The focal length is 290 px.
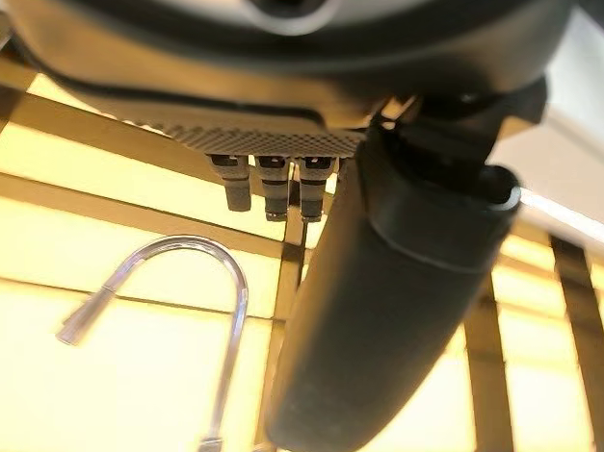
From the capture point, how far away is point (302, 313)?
0.084 meters

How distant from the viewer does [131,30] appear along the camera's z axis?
0.043 metres

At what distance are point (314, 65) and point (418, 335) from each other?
58mm

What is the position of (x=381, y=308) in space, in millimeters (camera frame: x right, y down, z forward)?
(18, 18, 64)

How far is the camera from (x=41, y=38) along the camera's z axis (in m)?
0.044

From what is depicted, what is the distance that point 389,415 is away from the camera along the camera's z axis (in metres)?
0.091

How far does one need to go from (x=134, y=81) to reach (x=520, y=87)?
0.066 m

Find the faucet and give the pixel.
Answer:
(240,312)

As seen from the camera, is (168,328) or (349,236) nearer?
(349,236)

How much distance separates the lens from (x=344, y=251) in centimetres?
6.5

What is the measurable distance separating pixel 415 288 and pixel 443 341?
2.3cm

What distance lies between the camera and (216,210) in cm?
53.6

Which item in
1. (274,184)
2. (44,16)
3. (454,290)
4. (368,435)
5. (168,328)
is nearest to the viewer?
(44,16)

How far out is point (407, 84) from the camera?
48 millimetres

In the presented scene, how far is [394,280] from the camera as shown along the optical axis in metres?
0.060

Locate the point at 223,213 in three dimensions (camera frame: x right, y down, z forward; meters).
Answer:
(-0.140, -0.023, 0.539)

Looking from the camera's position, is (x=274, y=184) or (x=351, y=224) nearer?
(x=351, y=224)
